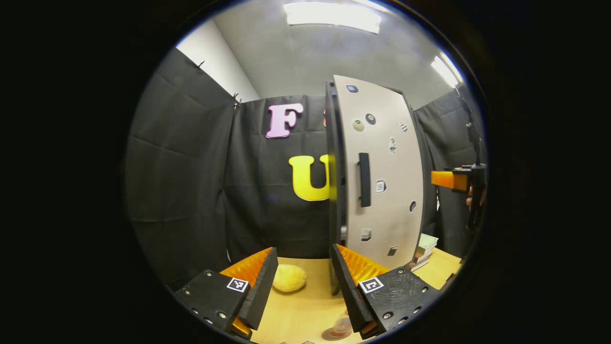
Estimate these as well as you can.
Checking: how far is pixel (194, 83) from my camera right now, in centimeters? 67.8
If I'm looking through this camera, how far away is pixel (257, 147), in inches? 40.4
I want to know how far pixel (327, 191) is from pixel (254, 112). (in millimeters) 920
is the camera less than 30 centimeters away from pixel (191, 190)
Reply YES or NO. NO
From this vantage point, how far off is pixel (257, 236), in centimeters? 90.1
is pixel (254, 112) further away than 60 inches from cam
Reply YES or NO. NO
